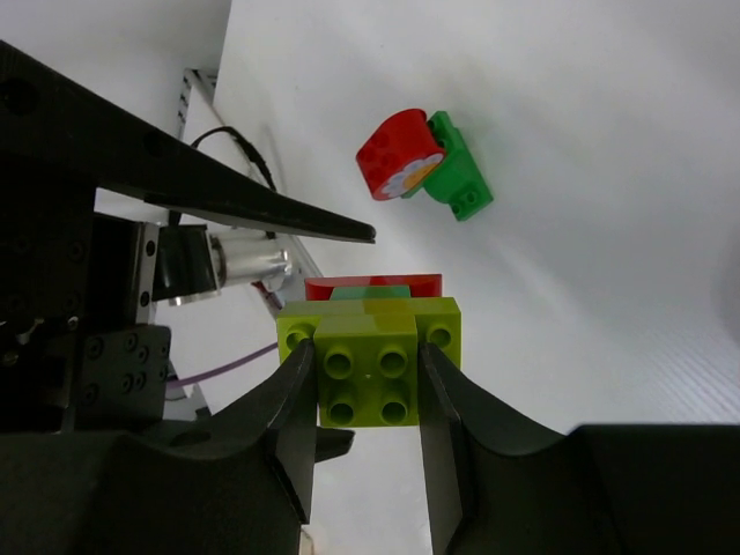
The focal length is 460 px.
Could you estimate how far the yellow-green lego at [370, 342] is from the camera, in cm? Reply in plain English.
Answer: The yellow-green lego at [370, 342] sits 13.7 centimetres from the camera.
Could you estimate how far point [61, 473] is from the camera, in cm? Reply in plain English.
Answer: Point [61, 473] sits 3.2 centimetres from the camera.
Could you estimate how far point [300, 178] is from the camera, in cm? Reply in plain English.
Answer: Point [300, 178] sits 51.1 centimetres from the camera.
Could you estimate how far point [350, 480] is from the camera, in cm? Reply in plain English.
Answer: Point [350, 480] sits 54.1 centimetres from the camera.
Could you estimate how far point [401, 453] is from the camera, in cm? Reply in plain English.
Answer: Point [401, 453] sits 45.7 centimetres from the camera.
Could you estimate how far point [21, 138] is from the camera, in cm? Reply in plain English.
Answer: Point [21, 138] sits 9.7 centimetres from the camera.
